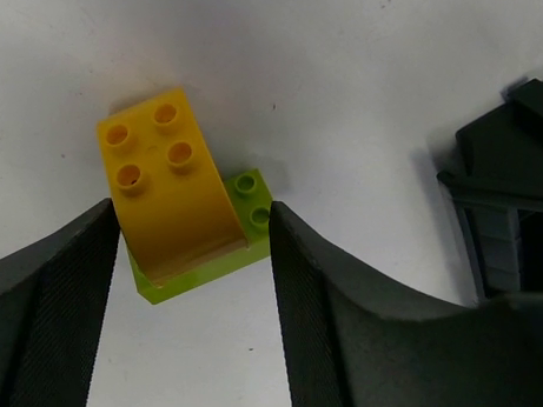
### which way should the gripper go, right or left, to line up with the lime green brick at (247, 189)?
right

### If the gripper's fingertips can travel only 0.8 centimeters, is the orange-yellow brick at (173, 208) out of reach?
Yes

